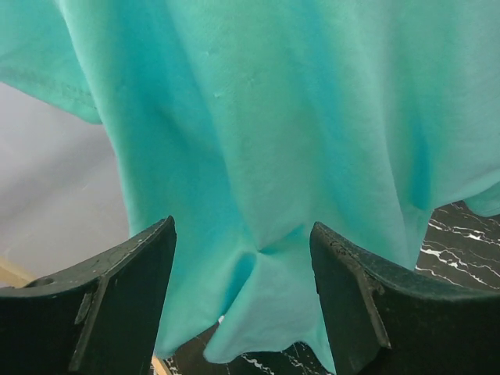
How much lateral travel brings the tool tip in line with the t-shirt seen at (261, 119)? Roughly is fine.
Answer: Right by 1 cm
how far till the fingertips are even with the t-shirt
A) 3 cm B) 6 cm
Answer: B
